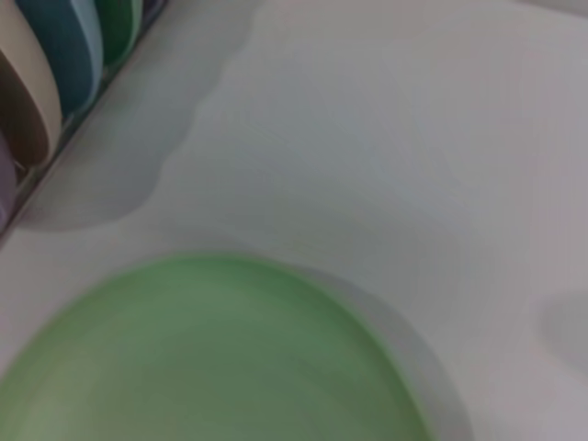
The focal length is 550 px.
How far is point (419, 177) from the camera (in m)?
0.307
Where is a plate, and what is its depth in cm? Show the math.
Location: (210, 357)
Edges: (26, 349), (381, 349)
Span in the image = 381 - 26 = 355 px
True span ≈ 17.9 cm
Distance = focal length × true span / span in the image = 550 × 17.9 / 355 = 27.7 cm
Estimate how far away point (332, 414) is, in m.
0.257
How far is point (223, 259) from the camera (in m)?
0.291
